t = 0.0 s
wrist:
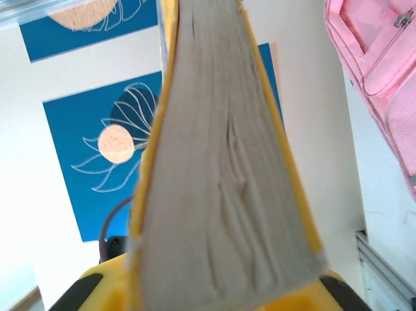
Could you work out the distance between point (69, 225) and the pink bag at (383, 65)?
0.813 m.

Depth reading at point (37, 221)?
0.763 m.

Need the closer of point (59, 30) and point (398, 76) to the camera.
Point (398, 76).

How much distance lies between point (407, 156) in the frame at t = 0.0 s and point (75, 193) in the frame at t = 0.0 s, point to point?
0.745 m.

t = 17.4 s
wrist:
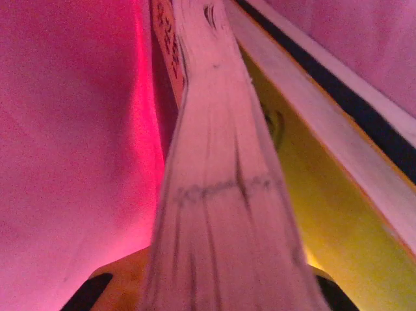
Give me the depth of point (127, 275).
0.064 m.

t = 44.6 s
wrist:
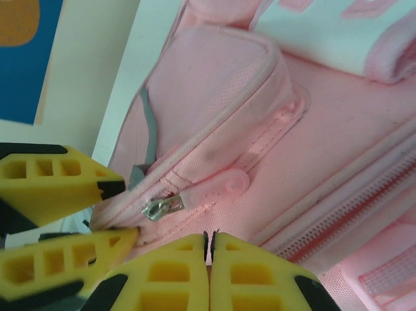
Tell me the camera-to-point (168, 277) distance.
0.072 m.

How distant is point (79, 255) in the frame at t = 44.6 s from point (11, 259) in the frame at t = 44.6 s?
0.026 m.

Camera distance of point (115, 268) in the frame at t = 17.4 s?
0.066 m.

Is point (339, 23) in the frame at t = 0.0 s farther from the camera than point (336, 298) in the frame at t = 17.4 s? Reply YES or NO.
YES.

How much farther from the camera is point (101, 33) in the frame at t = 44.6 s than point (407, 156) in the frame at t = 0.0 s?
0.328 m.

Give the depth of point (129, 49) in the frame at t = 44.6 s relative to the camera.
0.558 m.

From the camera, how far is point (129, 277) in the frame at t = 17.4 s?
0.063 m.

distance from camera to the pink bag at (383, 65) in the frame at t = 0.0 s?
0.267 m.

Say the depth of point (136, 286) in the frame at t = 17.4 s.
0.060 m.

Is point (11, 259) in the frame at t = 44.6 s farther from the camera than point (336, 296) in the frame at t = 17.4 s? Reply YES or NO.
YES.

